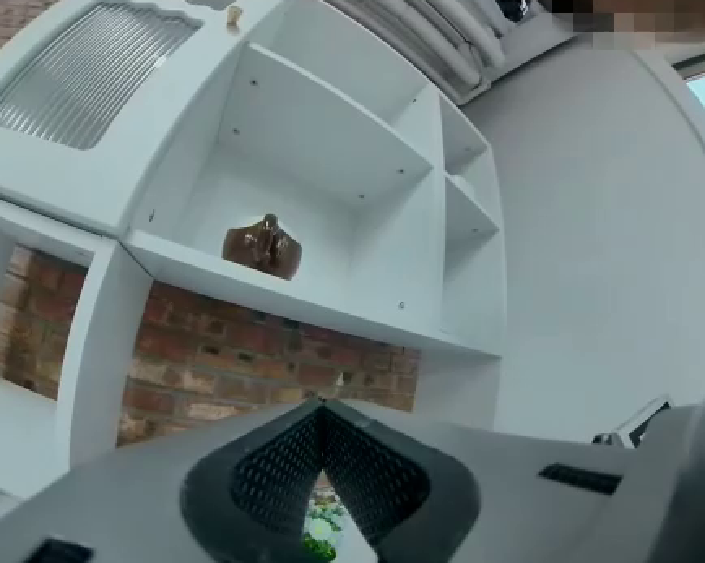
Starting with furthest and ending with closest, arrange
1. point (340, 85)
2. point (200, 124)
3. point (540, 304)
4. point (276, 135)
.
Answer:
point (540, 304) → point (340, 85) → point (276, 135) → point (200, 124)

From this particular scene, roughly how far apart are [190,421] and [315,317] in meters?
0.359

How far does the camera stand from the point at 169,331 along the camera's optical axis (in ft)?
1.327

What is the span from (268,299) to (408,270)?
255 mm

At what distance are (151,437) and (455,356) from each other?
2.417ft

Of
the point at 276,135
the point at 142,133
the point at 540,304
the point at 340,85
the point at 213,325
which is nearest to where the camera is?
the point at 142,133

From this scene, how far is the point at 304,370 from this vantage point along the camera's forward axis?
573 millimetres

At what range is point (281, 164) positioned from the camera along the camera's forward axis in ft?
1.649

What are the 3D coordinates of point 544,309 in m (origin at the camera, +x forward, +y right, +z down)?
(0.728, 0.652, 0.091)

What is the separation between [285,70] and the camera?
0.290m

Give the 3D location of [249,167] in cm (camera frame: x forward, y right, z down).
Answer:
(47.7, -22.1, -25.1)

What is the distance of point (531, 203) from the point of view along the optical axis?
2.780ft

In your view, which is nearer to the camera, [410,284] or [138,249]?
[138,249]

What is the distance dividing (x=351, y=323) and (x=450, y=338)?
17.2 cm

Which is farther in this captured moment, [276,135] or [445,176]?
[445,176]

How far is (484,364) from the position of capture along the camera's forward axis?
1.809 ft

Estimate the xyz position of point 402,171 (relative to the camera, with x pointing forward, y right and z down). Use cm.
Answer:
(48.2, 10.5, -22.8)

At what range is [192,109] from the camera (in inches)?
7.80

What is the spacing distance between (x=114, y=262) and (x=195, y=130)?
0.683ft

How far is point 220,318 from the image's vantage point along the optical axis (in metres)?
0.470

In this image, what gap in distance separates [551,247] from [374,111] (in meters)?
0.750

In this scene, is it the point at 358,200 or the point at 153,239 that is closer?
the point at 153,239

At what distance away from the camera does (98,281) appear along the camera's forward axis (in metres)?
0.137
